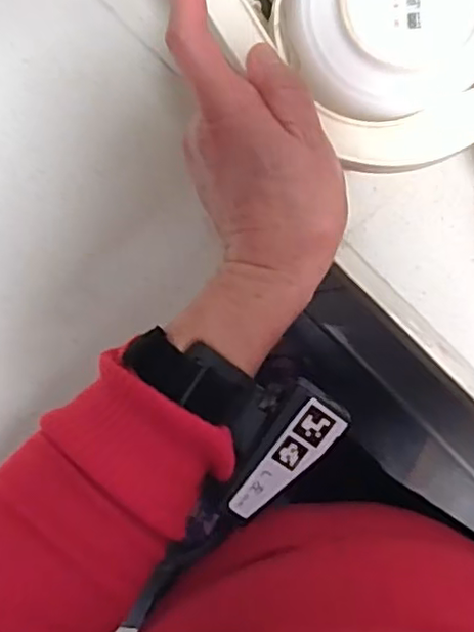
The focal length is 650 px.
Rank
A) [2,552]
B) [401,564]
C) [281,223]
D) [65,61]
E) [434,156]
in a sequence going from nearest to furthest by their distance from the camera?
[2,552] < [281,223] < [434,156] < [401,564] < [65,61]

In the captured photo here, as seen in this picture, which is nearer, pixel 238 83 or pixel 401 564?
pixel 238 83

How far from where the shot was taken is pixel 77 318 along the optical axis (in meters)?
0.45

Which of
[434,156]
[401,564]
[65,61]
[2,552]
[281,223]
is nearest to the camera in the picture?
[2,552]

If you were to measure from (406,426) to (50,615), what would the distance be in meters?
1.06

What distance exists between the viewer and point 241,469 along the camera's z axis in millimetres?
294

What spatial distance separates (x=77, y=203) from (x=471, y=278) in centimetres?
27.8

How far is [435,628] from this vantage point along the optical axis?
0.840ft

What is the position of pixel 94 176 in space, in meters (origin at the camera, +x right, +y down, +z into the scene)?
(-0.102, -0.100, 0.450)

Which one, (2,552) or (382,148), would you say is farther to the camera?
(382,148)

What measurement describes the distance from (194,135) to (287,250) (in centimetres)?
7.0

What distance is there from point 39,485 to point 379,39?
242mm

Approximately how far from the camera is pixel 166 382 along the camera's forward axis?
269 millimetres

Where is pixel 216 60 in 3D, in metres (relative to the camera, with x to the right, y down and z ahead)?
(-0.009, -0.111, 0.271)

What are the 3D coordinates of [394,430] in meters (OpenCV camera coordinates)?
(0.288, 0.206, 1.233)

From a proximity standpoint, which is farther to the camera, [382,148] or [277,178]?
[382,148]

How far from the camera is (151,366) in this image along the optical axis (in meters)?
0.27

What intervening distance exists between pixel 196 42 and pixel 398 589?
256mm

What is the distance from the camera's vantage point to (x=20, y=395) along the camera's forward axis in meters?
0.44

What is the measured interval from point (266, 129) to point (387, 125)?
0.223ft

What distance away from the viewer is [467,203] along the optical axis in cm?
44.6

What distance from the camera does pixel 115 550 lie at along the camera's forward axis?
0.852 feet

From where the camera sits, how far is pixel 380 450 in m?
1.23
